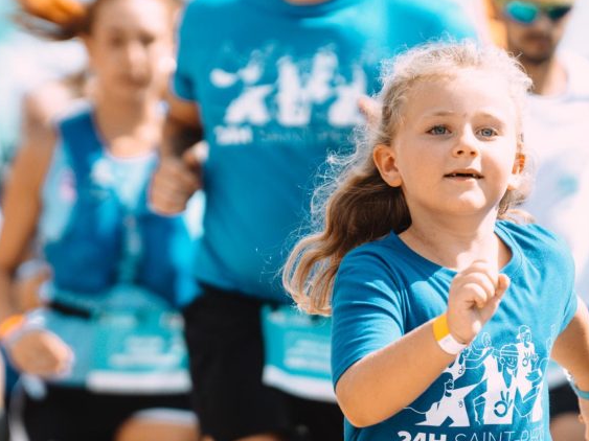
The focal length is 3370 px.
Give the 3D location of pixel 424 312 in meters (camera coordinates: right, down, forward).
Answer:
(0.23, 0.16, 5.92)

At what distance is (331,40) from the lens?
8.58 meters

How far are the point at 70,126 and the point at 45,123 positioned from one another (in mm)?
746

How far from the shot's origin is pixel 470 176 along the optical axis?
5.94m

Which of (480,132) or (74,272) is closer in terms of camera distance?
(480,132)

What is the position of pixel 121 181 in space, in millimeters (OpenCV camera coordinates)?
(-543, -123, 10595)

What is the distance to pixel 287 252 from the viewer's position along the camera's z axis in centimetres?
862

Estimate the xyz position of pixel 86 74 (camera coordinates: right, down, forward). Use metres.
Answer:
(-0.88, -0.62, 14.24)

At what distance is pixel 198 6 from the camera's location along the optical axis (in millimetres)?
8991

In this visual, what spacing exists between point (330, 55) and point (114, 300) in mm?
2136

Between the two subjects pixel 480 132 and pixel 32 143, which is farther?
pixel 32 143

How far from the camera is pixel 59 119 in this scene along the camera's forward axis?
10875 mm

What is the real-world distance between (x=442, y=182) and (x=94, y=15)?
517cm

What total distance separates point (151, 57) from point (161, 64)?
0.08 m

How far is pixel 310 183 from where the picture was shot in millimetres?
8566

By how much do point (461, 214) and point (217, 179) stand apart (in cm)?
295

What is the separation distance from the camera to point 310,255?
21.2 ft

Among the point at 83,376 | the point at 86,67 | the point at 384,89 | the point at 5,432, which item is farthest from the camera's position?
the point at 5,432

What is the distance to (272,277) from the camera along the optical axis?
8638 millimetres

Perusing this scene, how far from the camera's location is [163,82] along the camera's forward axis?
11.1 metres

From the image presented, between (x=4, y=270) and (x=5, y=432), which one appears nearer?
(x=4, y=270)

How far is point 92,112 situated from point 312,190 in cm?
246

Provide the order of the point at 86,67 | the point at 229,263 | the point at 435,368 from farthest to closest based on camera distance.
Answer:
the point at 86,67, the point at 229,263, the point at 435,368
